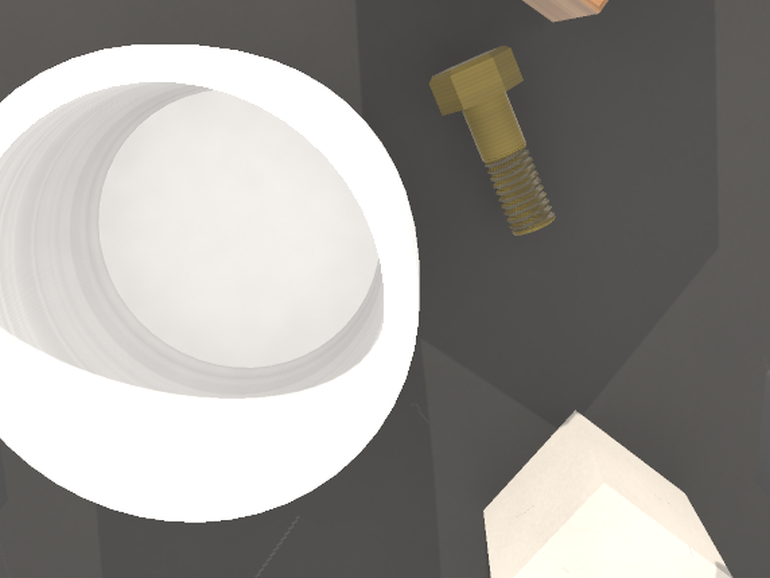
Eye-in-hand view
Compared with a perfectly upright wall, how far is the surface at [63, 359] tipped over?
Around 3°

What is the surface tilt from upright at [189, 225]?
Around 90°

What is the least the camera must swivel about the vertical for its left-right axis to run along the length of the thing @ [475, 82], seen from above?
Around 66°

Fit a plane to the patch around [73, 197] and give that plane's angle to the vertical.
Around 7°

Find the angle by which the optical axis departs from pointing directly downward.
Around 16°

